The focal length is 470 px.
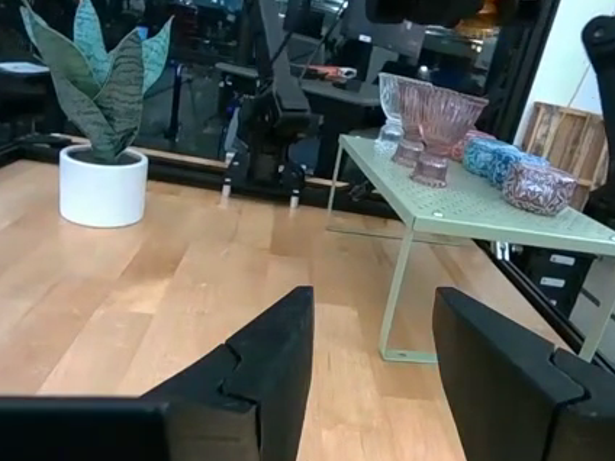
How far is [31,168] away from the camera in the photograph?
685 mm

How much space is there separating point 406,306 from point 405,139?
0.618ft

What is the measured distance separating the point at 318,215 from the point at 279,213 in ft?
0.210

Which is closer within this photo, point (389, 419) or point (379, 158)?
point (389, 419)

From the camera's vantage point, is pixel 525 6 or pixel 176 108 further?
pixel 176 108

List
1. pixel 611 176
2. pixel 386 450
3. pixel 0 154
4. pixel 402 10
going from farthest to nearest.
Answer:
pixel 611 176 → pixel 0 154 → pixel 402 10 → pixel 386 450

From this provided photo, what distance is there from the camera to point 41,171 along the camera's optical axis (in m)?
0.687

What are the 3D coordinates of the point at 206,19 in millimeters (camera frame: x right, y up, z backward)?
(-674, 1416, -3156)

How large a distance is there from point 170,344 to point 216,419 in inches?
14.10

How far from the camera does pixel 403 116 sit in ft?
1.701

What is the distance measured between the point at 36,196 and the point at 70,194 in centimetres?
9.4

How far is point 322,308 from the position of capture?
1.554ft

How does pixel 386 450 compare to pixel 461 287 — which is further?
pixel 461 287

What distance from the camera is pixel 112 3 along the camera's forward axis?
306.9 centimetres

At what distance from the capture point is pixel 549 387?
60 mm

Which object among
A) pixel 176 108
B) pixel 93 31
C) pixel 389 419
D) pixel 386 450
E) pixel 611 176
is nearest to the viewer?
pixel 386 450

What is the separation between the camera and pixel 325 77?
53.08 inches

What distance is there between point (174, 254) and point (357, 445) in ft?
0.985

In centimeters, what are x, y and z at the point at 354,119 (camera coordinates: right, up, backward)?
(11.5, 26.8, -113.0)

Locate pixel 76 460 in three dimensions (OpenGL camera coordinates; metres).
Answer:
(-0.018, -0.018, -0.038)

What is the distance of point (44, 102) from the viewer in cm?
200.5

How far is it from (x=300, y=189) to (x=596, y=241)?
45.7 centimetres

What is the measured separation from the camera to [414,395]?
37.4 cm
